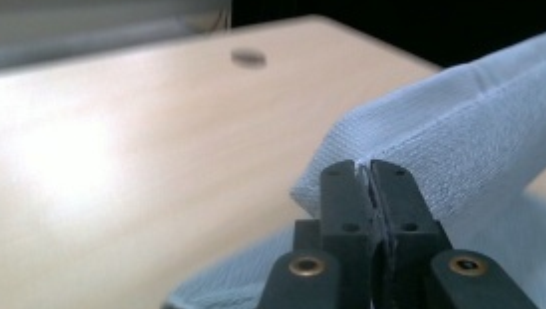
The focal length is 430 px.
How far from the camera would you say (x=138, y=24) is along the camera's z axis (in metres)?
1.781

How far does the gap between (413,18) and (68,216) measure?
120.2 centimetres

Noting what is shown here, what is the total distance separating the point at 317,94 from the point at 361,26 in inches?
39.05

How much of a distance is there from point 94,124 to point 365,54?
1.389 feet

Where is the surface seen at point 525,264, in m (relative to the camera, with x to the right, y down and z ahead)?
(0.210, 0.091, 0.336)

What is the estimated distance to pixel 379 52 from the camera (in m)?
0.702

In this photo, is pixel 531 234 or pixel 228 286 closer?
pixel 228 286

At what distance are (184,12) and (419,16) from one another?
3.456 ft

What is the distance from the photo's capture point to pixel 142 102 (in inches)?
18.68

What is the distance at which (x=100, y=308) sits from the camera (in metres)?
0.270

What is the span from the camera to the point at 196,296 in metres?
0.283

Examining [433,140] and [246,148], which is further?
[246,148]

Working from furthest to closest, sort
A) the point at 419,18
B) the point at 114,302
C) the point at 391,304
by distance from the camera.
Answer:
the point at 419,18 > the point at 114,302 > the point at 391,304

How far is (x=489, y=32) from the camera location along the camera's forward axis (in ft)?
3.690

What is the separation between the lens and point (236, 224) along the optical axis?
341mm

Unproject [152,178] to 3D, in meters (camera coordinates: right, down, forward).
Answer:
(-0.100, 0.020, 0.375)

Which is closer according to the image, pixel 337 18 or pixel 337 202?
pixel 337 202

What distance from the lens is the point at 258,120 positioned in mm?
475

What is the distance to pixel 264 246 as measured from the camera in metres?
0.319

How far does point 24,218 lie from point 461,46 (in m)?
1.182

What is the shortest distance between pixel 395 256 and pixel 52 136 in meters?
0.398

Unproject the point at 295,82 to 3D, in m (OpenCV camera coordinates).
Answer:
(0.031, -0.093, 0.565)

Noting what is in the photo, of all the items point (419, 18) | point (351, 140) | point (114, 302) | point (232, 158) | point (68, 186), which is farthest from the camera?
point (419, 18)
